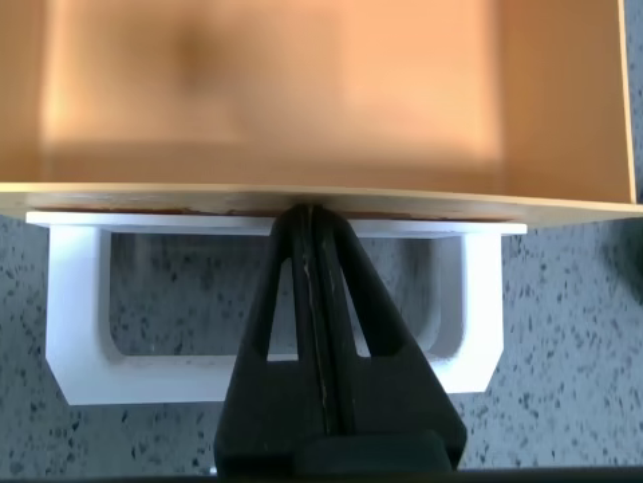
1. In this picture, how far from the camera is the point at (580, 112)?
Roughly 14.8 centimeters.
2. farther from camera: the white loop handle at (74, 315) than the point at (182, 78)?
No.
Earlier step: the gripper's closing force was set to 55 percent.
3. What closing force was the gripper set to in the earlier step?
The gripper's closing force was set to 55 percent.
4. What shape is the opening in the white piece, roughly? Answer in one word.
Rectangular
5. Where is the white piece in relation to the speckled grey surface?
Above the speckled surface
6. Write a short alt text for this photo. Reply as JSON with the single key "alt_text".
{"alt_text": "Black gripper fingers at the front edge of an open drawer with a white handle, above a speckled grey surface"}
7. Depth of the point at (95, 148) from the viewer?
Roughly 13.7 centimeters.
